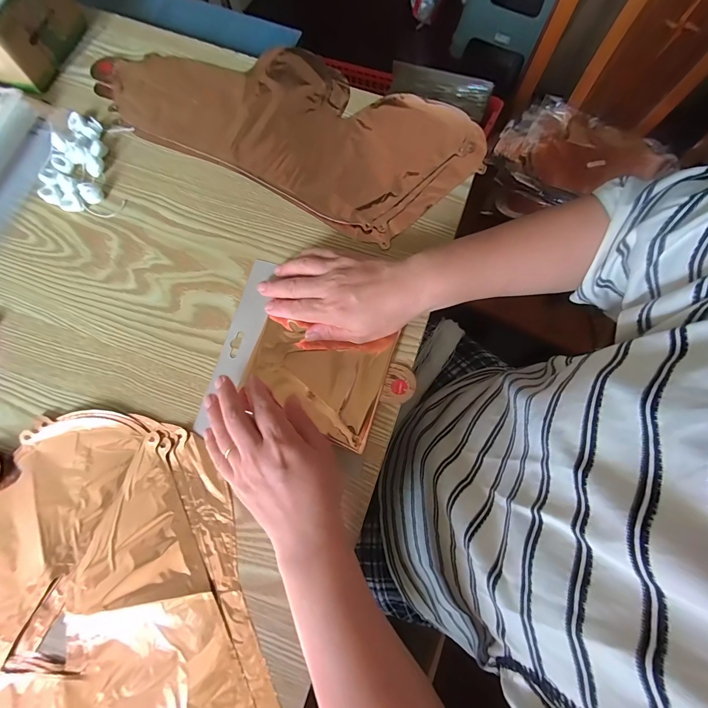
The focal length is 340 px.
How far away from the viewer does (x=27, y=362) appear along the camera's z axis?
341 millimetres

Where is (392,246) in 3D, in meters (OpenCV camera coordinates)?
(0.042, -0.120, 0.378)

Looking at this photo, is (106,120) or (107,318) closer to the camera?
(107,318)

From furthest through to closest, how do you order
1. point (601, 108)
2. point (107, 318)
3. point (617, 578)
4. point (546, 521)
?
1. point (601, 108)
2. point (107, 318)
3. point (546, 521)
4. point (617, 578)

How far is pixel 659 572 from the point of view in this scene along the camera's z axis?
0.152 metres

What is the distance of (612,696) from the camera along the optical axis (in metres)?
0.152

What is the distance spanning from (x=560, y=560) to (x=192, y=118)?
549mm

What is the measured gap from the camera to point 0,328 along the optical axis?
1.144ft

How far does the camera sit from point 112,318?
35.3 centimetres

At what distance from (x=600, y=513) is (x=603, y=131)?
2.833 feet

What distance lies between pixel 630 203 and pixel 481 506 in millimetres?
269

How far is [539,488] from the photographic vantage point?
0.765 ft

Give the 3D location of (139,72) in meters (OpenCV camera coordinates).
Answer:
(-0.267, -0.351, 0.425)

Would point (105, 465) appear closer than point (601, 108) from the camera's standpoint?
Yes

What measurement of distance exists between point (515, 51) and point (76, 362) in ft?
6.741

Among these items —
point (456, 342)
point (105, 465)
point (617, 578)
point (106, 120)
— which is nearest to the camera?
point (617, 578)

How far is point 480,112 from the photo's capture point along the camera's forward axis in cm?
68.8

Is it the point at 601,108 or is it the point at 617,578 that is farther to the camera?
the point at 601,108

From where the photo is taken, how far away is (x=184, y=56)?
442 mm

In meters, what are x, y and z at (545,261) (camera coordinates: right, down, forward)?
(0.166, -0.081, 0.296)

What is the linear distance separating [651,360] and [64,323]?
50.7 cm

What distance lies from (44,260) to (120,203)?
0.099 meters

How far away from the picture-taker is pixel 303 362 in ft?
1.114
